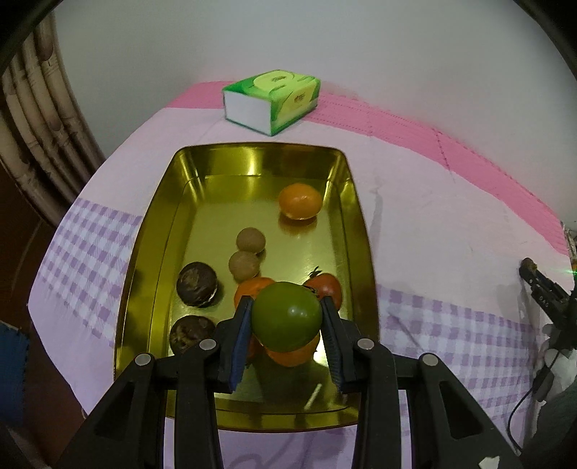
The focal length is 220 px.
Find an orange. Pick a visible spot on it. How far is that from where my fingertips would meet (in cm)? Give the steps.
Where the fingertips would meet: at (286, 303), depth ≈ 13.1 cm
Orange: at (300, 200), depth ≈ 19.9 cm
Ahead = object depth − fingertip depth = 19.9 − 13.1 = 6.8 cm
Right of the fingertips ≈ 1.2 cm
Down from the fingertips ≈ -7.5 cm
Distance = √(ahead² + right² + down²) = √(6.8² + 1.2² + (-7.5)²) = 10.2 cm
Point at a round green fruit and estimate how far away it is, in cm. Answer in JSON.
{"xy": [286, 316], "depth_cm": 9.4}
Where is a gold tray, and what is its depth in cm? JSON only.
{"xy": [158, 231], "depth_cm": 17.8}
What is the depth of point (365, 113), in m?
0.354
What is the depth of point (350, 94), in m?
0.379
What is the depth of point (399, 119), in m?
0.359
